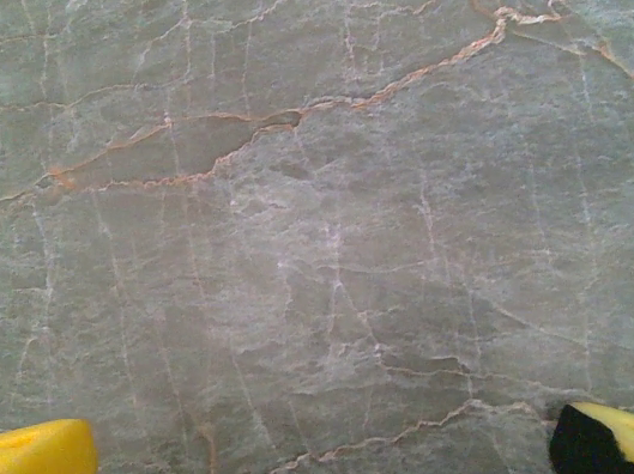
Distance of the spot at pixel column 94, row 144 from the lens? (Unit: centimetres)
~13.3 cm
What is the distance between the camera and the spot at pixel column 181, row 23? (Unit: centimetres)
~13.5 cm
Tell me the distance from the viewpoint to the spot at pixel column 157, row 135. (Unit: centimetres)
~12.9 cm
Could you estimate how far the spot at pixel column 428, row 291 is from the camera? (Unit: centimetres)
~10.5 cm
What's the range from the camera to the spot at pixel column 568, row 147? (Unit: centimetres)
~10.5 cm
